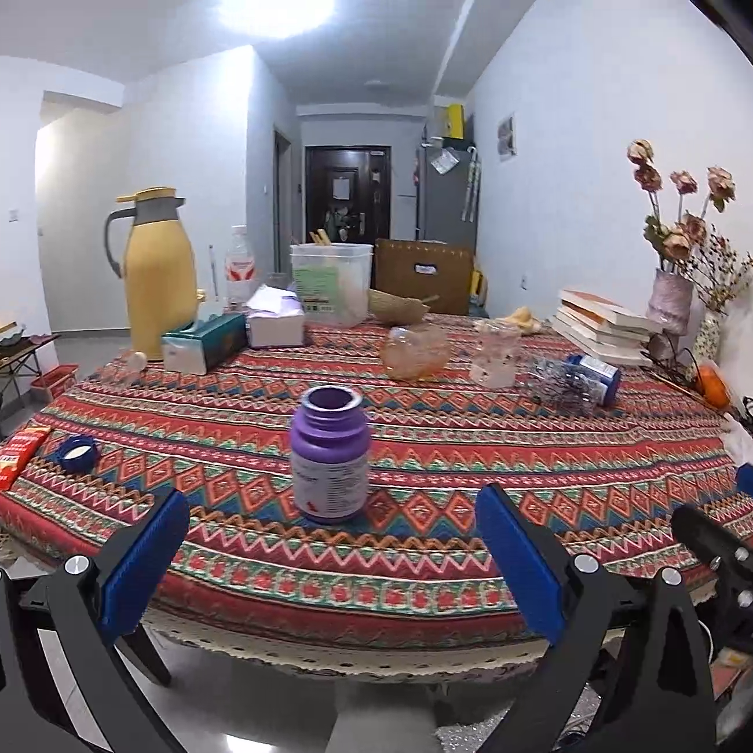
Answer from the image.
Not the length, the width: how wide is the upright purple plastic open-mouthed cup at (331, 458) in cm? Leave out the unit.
5.6
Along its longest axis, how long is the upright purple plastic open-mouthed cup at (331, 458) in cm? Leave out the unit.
10.8
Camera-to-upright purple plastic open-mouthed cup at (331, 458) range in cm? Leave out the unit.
24.3
